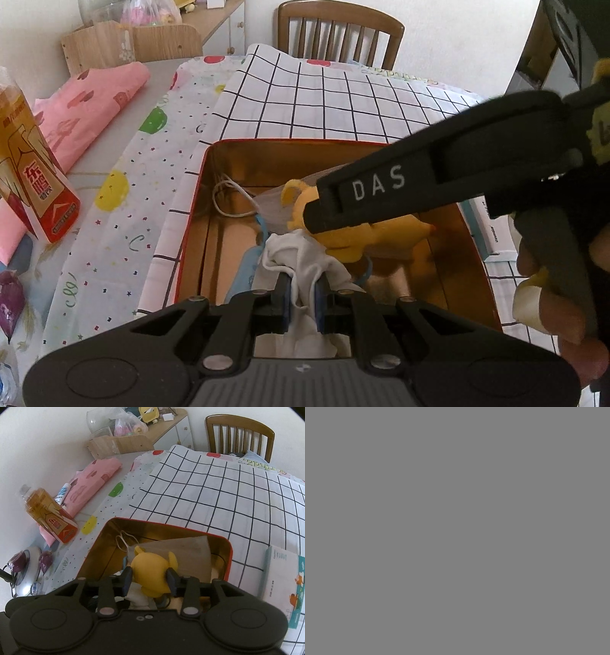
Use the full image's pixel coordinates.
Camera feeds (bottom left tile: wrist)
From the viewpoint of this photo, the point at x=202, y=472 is 0.301 m away.
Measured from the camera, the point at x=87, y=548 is 0.288 m away.
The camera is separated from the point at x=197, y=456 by 0.335 m.
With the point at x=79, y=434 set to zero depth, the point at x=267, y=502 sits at -0.278 m.
